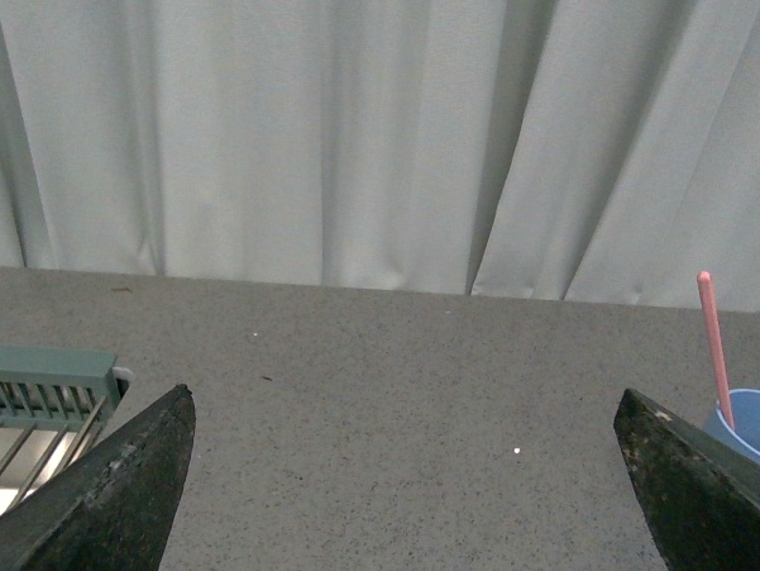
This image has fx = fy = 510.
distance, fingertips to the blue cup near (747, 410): 405 millimetres
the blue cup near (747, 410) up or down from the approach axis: down
